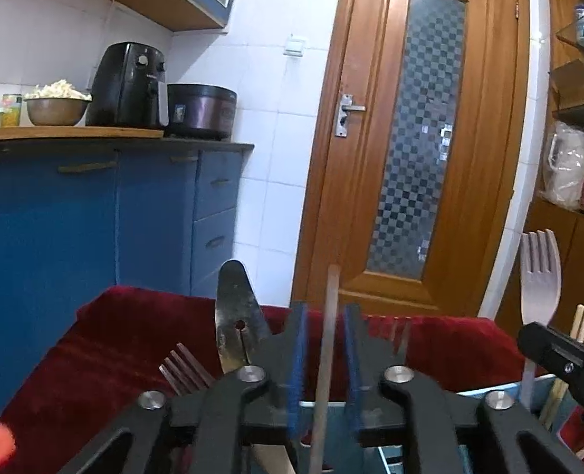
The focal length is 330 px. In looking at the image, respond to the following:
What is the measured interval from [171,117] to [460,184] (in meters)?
1.17

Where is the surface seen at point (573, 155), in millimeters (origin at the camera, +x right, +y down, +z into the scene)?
(966, -281, 789)

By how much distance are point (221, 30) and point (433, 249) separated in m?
1.37

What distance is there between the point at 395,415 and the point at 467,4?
5.134 ft

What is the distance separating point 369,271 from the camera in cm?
138.1

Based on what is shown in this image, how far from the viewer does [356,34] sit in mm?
1142

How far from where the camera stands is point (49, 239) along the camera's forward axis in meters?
0.48

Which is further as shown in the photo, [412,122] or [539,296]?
[412,122]

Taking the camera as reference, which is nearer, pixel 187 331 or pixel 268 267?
pixel 187 331

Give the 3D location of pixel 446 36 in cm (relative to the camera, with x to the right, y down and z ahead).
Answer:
(62.6, -84.5, 106.0)

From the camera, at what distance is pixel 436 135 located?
1180mm

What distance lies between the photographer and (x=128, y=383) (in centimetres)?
24.1

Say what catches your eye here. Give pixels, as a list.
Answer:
- pale stick (322, 388)

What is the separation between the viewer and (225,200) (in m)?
1.28

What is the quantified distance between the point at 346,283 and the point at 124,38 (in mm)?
1424

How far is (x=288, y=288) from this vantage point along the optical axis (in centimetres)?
148.6

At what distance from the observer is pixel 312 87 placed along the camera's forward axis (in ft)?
4.08

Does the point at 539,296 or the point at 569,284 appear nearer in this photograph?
the point at 539,296
